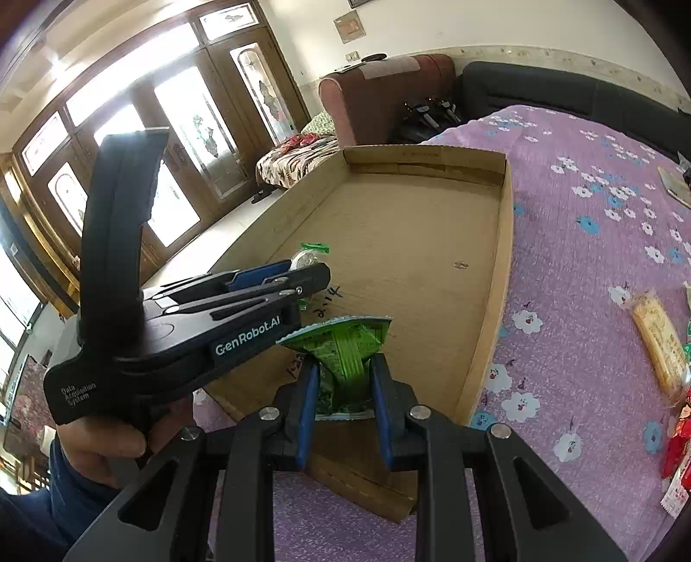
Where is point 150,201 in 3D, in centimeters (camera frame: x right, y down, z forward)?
(-6.9, -3.2, 7.1)

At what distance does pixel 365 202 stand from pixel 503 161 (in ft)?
0.51

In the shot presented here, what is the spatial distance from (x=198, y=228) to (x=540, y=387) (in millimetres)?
3109

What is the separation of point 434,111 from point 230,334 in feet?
4.84

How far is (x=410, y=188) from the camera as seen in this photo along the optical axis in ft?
0.87

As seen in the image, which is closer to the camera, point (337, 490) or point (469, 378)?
point (337, 490)

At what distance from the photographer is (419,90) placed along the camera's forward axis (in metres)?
1.12

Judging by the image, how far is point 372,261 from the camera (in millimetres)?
206

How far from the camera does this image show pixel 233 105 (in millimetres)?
2188

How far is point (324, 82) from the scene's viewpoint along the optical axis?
0.98m

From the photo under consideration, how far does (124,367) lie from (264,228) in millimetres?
196

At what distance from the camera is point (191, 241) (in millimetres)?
2550

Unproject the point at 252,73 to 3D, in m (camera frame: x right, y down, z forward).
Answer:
(-1.054, -2.496, 2.128)

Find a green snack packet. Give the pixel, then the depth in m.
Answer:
(346,350), 0.106 m

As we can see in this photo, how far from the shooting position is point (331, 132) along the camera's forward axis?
6.562 ft

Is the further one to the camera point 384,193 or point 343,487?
point 384,193

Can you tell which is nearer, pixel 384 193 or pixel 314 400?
pixel 314 400

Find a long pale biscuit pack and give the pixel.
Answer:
[659,341]

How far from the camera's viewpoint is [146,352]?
0.216ft
